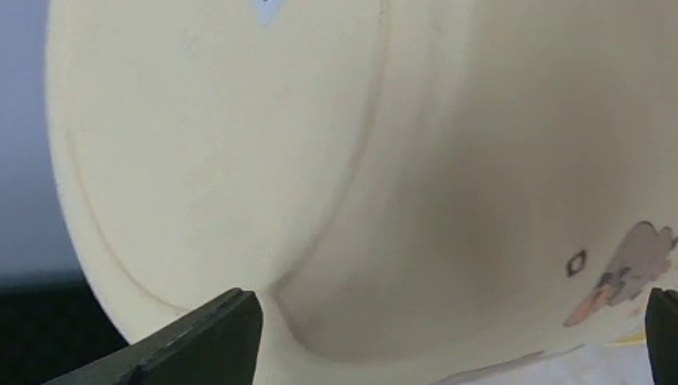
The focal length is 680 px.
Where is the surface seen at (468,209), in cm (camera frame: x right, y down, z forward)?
(2.6, 0.3, 13.5)

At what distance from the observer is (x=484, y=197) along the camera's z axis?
0.135 metres

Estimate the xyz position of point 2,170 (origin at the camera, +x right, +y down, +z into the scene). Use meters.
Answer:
(-0.233, -0.015, 0.521)

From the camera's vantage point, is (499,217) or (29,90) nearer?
(499,217)

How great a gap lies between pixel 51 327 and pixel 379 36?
0.529m

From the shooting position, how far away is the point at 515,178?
136 millimetres

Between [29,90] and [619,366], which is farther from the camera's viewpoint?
[29,90]

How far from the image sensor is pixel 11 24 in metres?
0.453

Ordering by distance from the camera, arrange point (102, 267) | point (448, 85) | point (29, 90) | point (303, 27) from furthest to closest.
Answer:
point (29, 90), point (102, 267), point (303, 27), point (448, 85)

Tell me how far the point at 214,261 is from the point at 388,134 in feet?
0.212

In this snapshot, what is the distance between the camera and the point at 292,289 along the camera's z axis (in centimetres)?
14.9

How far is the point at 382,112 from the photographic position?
128 mm

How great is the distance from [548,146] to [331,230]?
1.89 inches

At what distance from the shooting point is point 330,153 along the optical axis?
0.138m

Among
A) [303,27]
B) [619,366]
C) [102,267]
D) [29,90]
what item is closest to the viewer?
[303,27]

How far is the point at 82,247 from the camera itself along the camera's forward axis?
23.0 centimetres

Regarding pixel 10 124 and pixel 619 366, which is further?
pixel 10 124

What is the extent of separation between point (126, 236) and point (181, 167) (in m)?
0.037

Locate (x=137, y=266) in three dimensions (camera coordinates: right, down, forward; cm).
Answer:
(-5.6, 2.1, 20.2)

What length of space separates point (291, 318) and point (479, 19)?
75 mm

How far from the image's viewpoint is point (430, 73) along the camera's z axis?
4.82 inches

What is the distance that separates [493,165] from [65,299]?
1.766 ft

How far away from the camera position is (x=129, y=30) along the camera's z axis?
201 mm
